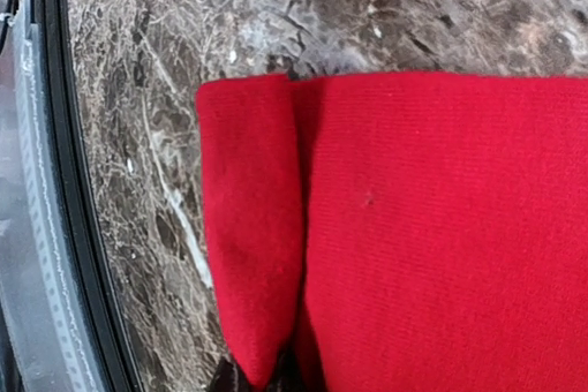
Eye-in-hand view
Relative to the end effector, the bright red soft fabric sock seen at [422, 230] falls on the right.
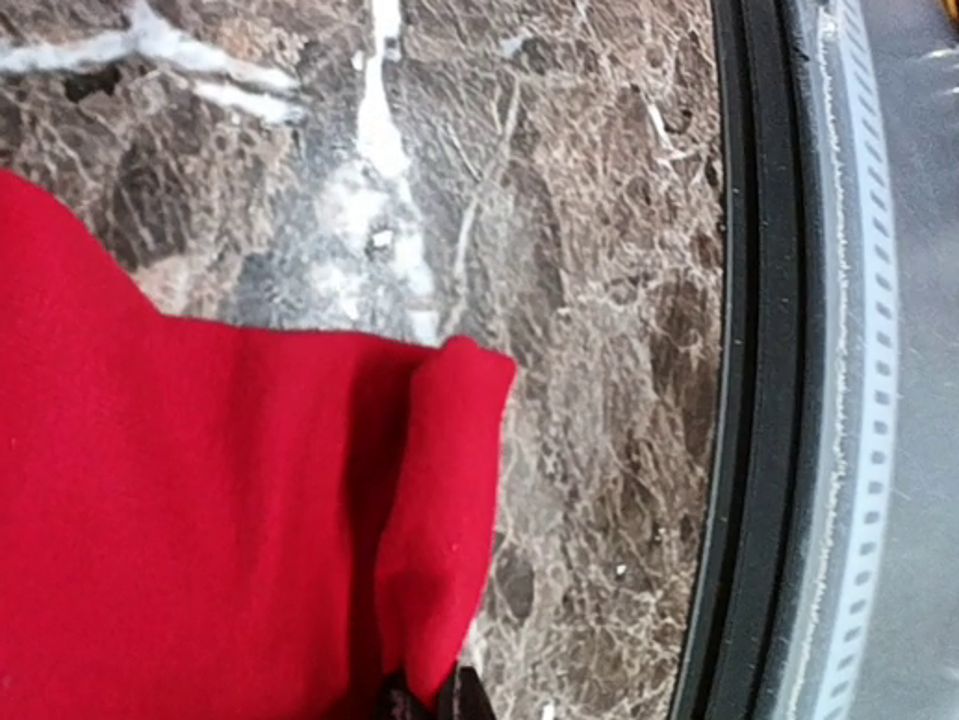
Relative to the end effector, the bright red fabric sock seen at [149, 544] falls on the left.
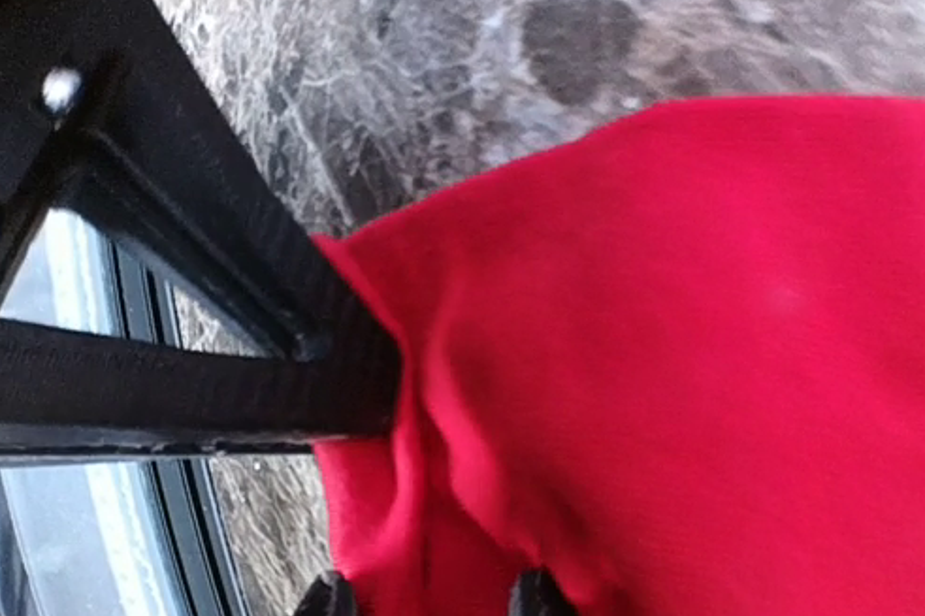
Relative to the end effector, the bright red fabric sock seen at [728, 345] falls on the right.
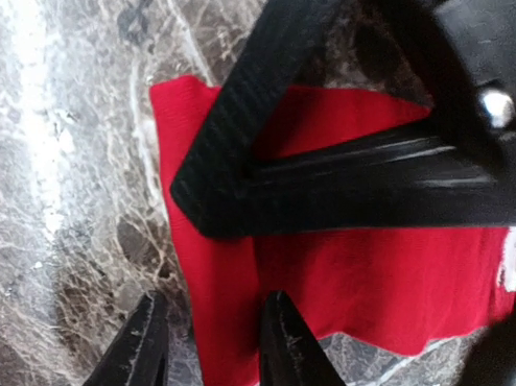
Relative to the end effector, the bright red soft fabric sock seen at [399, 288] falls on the right.
